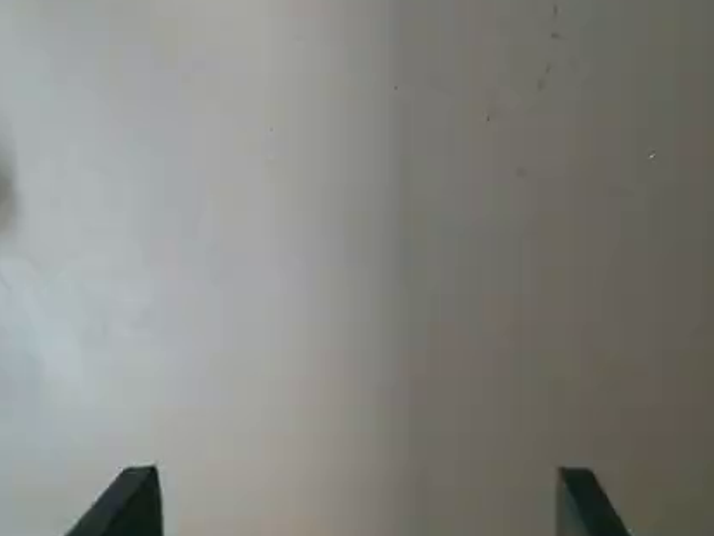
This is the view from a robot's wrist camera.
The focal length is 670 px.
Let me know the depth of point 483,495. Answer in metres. about 0.645 m
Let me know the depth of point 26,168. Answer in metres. about 0.637 m
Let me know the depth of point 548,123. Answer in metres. about 0.566 m
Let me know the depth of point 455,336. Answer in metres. about 0.616 m
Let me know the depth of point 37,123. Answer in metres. about 0.627 m
